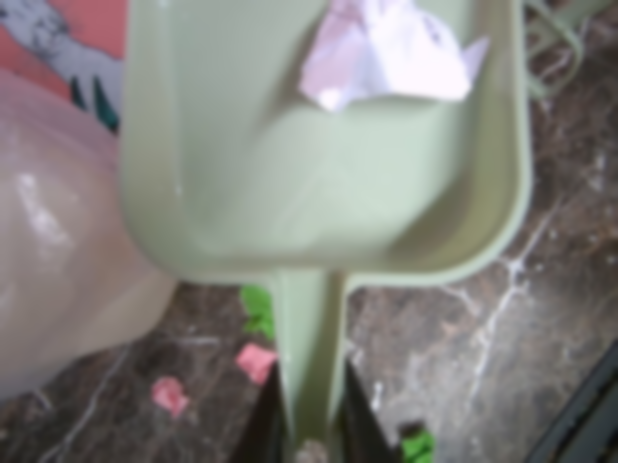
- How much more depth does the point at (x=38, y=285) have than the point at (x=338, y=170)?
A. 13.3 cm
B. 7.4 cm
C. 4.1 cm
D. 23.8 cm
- B.
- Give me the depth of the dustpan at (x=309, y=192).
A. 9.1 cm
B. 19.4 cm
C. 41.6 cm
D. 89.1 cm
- A.
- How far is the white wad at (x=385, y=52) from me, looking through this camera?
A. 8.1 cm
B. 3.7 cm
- A.
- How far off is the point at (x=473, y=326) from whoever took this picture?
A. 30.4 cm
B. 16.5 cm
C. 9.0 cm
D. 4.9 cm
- A.
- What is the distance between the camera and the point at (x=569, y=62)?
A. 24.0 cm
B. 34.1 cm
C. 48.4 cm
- B.
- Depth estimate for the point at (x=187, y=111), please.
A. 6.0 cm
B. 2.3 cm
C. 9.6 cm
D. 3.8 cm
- C.
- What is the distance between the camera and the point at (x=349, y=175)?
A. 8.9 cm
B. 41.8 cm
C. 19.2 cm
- A.
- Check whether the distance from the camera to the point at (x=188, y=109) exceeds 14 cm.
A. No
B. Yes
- A.
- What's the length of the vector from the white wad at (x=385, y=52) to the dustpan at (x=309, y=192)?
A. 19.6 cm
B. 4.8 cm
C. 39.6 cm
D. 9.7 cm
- B.
